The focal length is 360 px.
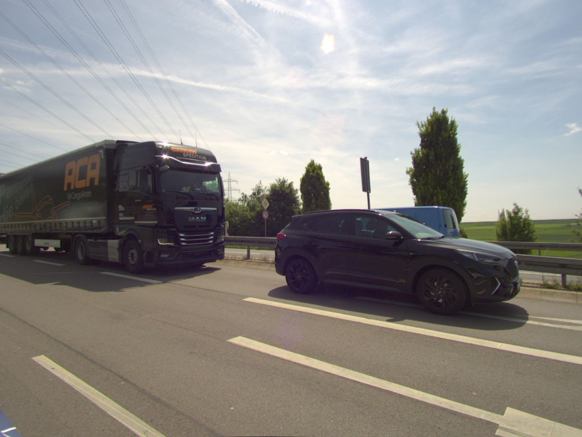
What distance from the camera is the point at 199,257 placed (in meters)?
10.5

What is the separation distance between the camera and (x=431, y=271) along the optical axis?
5878 millimetres

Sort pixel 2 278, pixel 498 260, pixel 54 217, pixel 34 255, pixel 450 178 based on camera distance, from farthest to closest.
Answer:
pixel 450 178 → pixel 34 255 → pixel 54 217 → pixel 2 278 → pixel 498 260

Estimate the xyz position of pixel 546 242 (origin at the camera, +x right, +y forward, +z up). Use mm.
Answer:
(10973, 16404, -1012)

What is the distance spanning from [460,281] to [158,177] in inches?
369

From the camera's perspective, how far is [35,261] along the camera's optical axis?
14.4 metres

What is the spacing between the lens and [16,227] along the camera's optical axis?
16117 mm

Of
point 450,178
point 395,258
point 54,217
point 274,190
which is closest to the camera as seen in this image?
point 395,258

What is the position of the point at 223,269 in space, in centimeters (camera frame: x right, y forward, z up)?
(-208, 1108, -152)

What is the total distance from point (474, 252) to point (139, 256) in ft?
26.7

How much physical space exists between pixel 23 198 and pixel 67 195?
5247 millimetres

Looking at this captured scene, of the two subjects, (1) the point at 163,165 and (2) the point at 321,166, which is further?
(2) the point at 321,166

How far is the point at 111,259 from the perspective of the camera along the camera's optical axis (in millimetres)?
10893

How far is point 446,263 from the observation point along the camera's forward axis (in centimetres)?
567

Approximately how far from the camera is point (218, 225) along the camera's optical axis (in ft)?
35.4

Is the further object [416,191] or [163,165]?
[416,191]

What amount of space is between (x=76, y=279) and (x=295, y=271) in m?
6.24

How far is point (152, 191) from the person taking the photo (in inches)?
411

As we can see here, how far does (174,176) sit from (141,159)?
2.31 metres

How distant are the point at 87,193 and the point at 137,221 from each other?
3.28 m

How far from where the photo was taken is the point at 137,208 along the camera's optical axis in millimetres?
9825

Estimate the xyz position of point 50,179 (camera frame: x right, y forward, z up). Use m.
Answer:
(-9.43, 13.60, 1.49)
